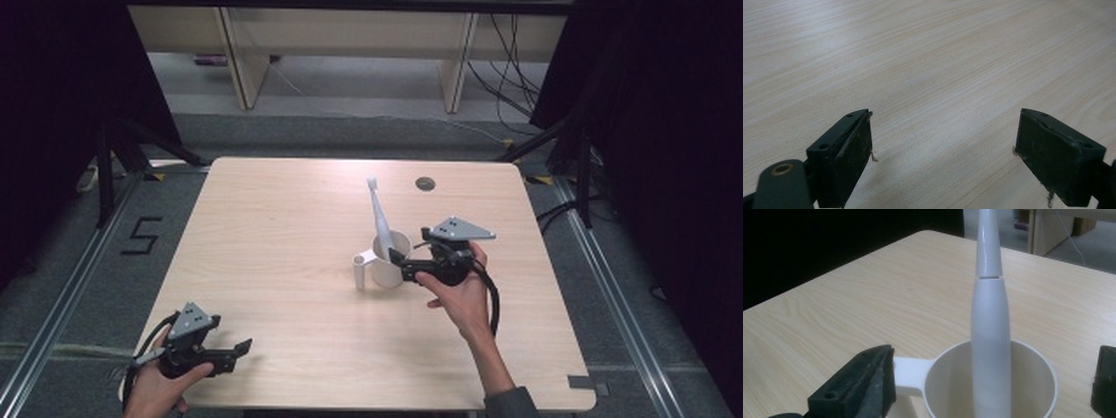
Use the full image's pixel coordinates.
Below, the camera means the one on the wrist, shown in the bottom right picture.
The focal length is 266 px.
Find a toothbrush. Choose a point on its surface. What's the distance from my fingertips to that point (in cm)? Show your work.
Where the fingertips would meet: pixel (989, 361), depth ≈ 11.2 cm
Toothbrush: pixel (990, 346), depth ≈ 15.4 cm
Forward = object depth - fingertip depth = 15.4 - 11.2 = 4.2 cm
Right of the fingertips ≈ 0.4 cm
Down from the fingertips ≈ -0.5 cm
Total distance = √(forward² + right² + down²) = √(4.2² + 0.4² + (-0.5)²) = 4.2 cm
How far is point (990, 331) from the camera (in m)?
0.152
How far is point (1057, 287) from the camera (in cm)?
39.2
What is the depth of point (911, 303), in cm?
39.3
